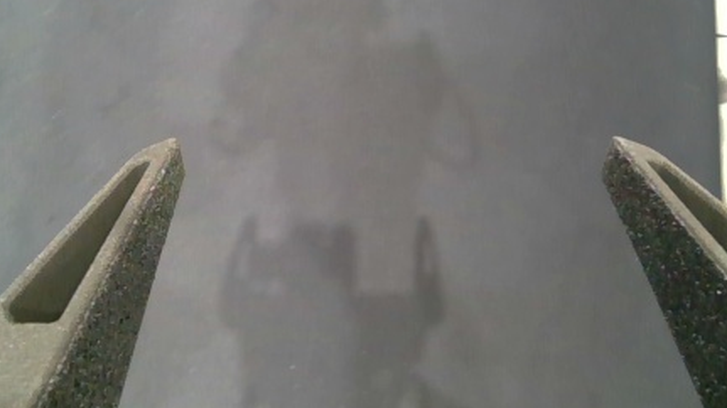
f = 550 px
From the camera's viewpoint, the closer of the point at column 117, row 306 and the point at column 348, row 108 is the point at column 117, row 306.
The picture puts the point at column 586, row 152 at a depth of 35.6 cm.
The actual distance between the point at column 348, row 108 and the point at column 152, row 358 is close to 18.8 cm.
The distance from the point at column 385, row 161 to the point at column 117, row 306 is 25.9 cm.
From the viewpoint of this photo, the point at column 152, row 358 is 31.8 cm away.
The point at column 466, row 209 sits 34.5 cm from the camera.
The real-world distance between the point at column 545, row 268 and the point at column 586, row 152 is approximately 7.9 cm.
